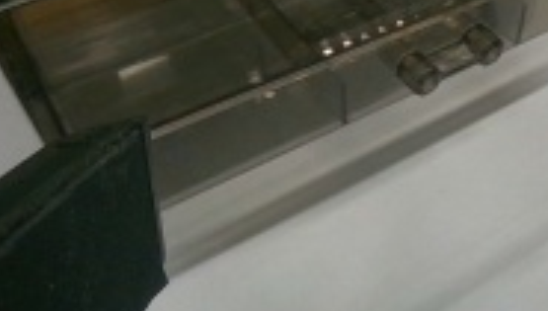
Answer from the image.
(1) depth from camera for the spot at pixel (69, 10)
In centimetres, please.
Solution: I'd say 21.1 centimetres.
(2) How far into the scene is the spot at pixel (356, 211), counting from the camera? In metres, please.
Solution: Somewhere near 0.266 metres.
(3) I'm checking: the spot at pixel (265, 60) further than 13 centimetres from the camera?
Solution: Yes.
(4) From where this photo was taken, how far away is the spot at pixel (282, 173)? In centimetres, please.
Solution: Somewhere near 28.5 centimetres.
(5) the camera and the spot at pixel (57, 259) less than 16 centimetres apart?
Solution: Yes.
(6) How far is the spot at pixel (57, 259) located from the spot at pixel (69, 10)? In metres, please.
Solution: About 0.153 metres, straight-line.
